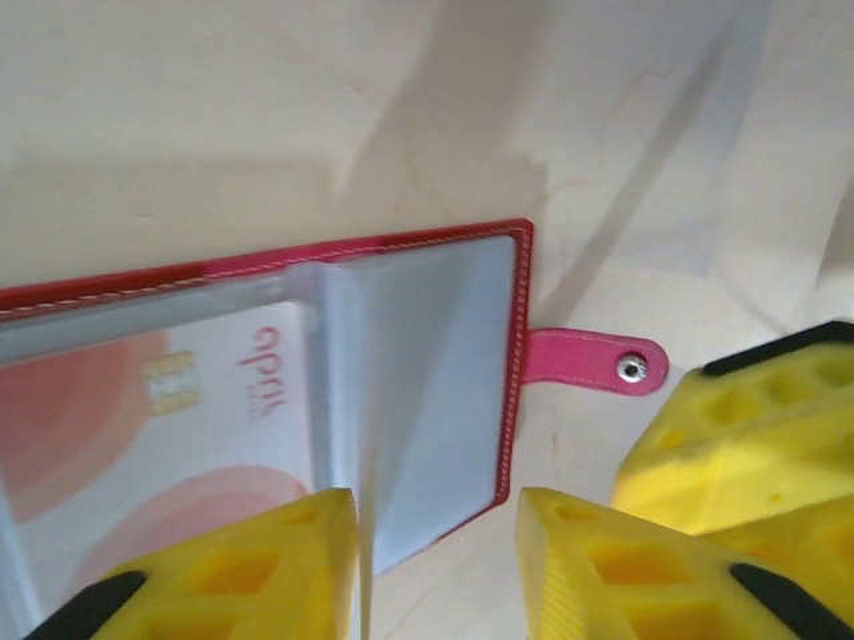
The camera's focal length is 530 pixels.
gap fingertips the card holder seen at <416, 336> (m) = 0.052
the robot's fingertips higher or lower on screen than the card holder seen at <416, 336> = lower
